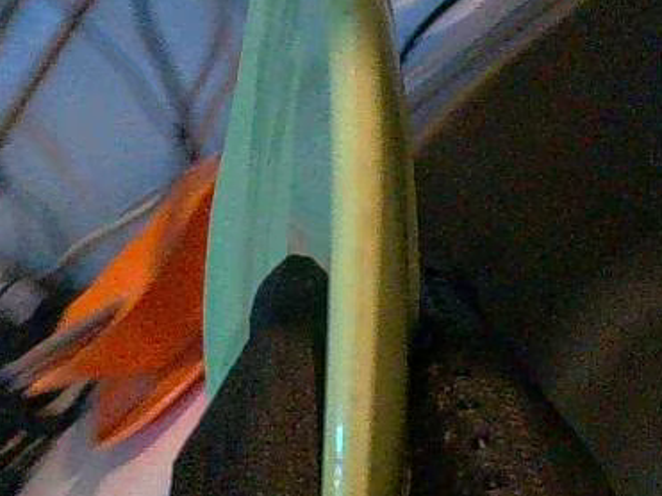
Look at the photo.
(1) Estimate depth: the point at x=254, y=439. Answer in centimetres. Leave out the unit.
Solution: 6.4
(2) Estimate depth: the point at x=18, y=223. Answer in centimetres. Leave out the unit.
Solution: 70.2
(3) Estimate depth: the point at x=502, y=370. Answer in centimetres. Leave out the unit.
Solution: 7.1
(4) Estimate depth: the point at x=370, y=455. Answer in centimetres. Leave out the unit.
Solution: 6.3
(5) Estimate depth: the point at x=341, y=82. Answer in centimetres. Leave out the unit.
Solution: 7.2
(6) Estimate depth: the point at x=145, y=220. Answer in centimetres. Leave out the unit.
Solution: 62.3
